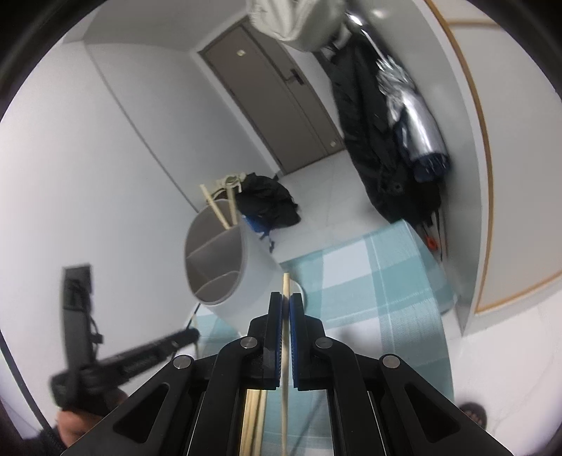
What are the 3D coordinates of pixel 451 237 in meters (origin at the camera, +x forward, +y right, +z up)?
(0.427, 0.411, 0.013)

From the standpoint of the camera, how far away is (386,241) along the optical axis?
0.299 m

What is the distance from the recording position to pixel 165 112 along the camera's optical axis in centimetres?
129.9

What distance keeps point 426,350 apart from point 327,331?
0.397ft

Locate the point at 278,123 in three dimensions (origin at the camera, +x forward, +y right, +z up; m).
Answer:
(2.238, -0.093, 1.371)

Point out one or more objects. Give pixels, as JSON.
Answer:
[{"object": "single chopstick", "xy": [286, 284]}]

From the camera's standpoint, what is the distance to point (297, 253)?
120.1cm

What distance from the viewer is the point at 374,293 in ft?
0.808

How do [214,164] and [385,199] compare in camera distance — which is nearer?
[385,199]

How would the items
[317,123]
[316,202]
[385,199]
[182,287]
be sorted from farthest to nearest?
[317,123] → [316,202] → [182,287] → [385,199]

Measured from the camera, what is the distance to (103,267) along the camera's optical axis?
30.24 inches

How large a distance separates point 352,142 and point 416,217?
0.714ft

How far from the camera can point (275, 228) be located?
159.3 cm

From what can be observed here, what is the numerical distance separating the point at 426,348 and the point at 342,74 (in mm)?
436

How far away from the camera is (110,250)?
0.818m

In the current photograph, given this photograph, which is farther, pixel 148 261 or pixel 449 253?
pixel 148 261

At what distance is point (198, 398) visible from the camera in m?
0.060

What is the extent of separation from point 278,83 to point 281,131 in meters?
0.588
